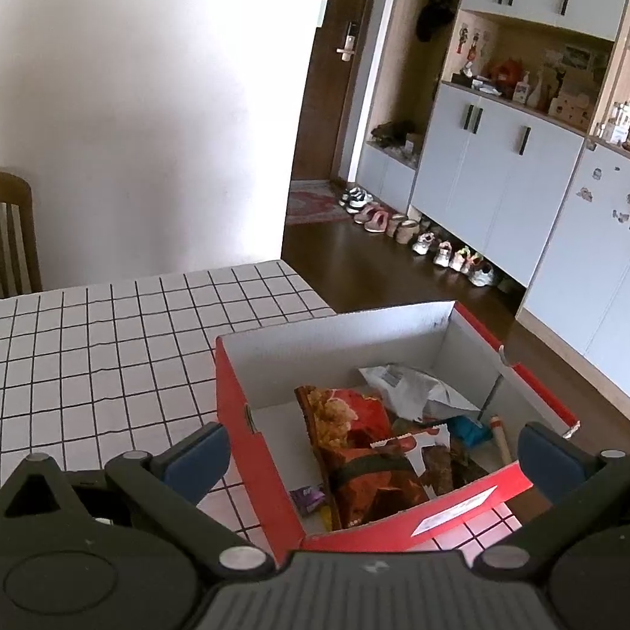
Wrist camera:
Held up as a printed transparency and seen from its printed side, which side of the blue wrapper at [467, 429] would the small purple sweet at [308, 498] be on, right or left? Left.
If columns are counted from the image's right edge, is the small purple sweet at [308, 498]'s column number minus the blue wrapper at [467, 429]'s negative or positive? Positive.
